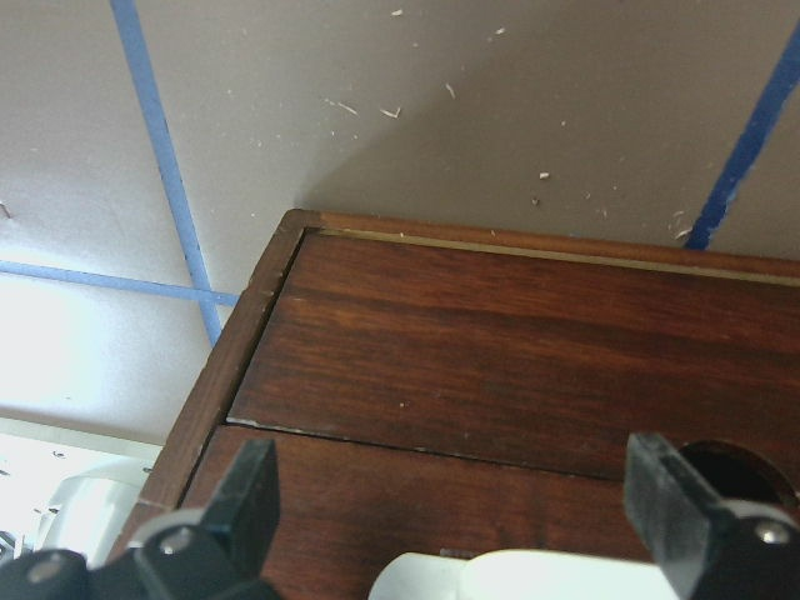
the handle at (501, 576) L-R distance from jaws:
Right: 0.014 m
